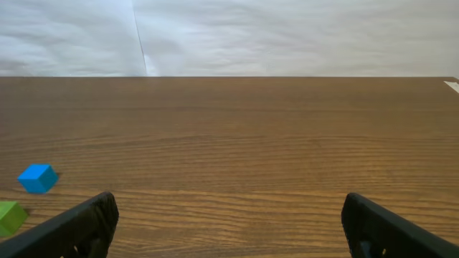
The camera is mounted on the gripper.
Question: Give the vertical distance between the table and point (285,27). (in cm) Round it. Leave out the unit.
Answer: 12

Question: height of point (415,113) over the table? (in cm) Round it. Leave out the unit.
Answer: 0

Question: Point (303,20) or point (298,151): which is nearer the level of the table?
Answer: point (298,151)

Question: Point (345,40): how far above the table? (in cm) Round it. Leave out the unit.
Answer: 9

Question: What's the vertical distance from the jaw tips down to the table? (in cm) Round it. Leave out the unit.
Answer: 16

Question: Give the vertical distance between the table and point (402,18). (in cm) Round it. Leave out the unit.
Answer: 14

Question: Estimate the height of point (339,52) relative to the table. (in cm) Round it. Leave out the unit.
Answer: 6

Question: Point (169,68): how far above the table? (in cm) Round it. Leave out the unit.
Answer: 2

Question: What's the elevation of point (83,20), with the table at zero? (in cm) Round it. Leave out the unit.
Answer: 14

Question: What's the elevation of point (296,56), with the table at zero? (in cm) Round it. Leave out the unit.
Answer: 5

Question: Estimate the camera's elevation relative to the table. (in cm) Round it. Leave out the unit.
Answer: 24

